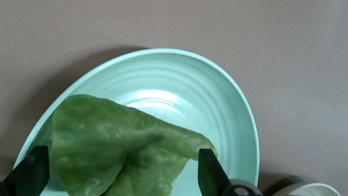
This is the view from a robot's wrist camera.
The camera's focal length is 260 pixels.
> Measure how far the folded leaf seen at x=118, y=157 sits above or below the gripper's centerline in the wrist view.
0.8 centimeters up
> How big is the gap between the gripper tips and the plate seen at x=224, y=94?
About 10.1 centimeters
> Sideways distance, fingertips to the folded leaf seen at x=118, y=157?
0.2 centimeters left
